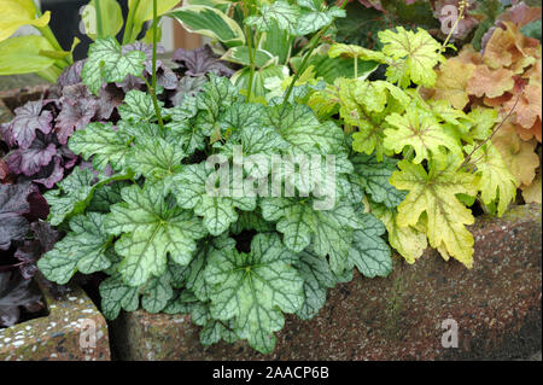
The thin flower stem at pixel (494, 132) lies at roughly 870 millimetres from the camera.
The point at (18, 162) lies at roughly 889 millimetres from the camera.
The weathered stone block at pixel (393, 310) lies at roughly 851 millimetres from the camera.
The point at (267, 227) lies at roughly 784 millimetres from the camera.
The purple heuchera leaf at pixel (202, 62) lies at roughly 1010 millimetres from the camera.
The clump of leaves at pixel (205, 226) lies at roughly 717 millimetres from the camera.
